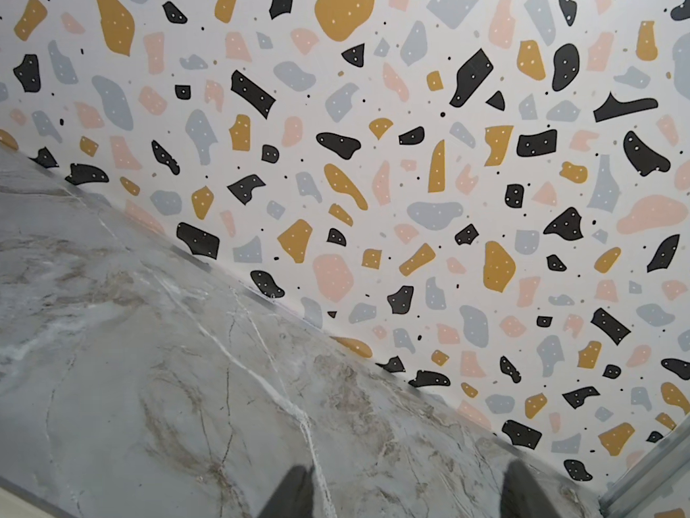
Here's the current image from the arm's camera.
Question: Q: distance between pixel (208, 64) and pixel (46, 440)? I need it in mm.
Answer: About 361 mm, straight-line.

Question: How much farther than pixel (46, 440) is pixel (208, 64) from the camera? I need it in mm.
Answer: 150 mm behind.

Question: What is the Euclidean distance between pixel (597, 328) and pixel (81, 167)? I need it in mm.
Answer: About 668 mm apart.

